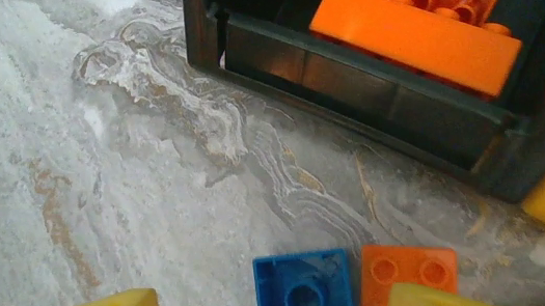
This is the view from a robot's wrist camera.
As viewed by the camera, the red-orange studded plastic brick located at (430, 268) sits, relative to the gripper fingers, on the right.
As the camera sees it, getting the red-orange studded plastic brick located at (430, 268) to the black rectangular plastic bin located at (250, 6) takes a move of 6.2 centimeters left, 9.5 centimeters up and 1.7 centimeters forward.
